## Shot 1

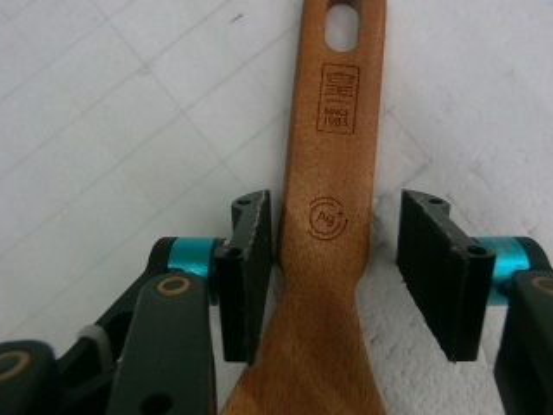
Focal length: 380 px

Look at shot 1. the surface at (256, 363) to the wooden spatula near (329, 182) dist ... 2.0 in
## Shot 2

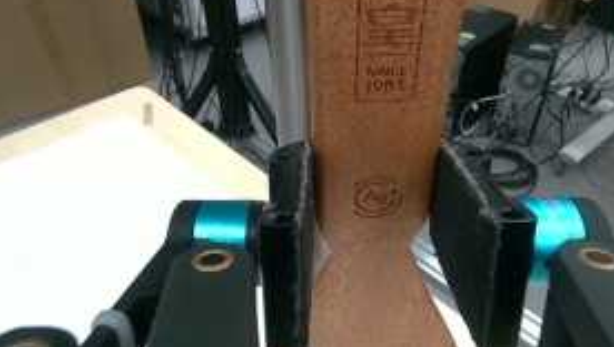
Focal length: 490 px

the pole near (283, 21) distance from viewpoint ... 5.1 in
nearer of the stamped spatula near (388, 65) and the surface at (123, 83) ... the stamped spatula near (388, 65)
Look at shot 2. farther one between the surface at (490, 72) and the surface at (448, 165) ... the surface at (490, 72)
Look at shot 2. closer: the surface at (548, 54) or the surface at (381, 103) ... the surface at (381, 103)
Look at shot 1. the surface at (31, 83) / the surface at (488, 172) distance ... 5.6 in
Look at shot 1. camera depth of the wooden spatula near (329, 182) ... 4.0 in
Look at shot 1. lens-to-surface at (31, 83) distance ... 4.7 in
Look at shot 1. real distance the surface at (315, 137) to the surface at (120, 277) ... 2.8 in
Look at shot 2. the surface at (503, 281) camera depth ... 2.8 in
